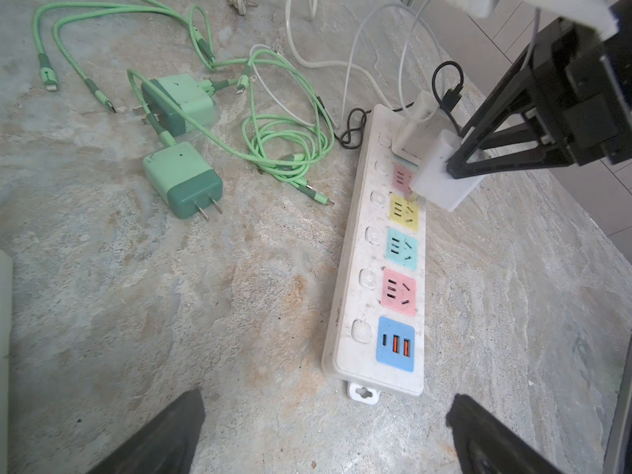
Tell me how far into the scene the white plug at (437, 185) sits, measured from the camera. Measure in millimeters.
Measured from the camera, the white plug at (437, 185) is 248mm away.
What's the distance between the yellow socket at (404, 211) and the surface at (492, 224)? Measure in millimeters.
As the crow flies, the yellow socket at (404, 211) to the surface at (492, 224) is 183mm.
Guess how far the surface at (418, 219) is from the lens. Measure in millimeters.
Measured from the camera, the surface at (418, 219) is 276mm away.
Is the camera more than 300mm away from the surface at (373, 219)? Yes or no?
No
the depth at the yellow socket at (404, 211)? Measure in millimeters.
The image puts the yellow socket at (404, 211) at a depth of 274mm.
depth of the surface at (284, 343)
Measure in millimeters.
In camera coordinates, the surface at (284, 343) has a depth of 209mm.
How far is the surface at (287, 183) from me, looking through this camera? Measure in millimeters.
The surface at (287, 183) has a depth from the camera of 280mm.
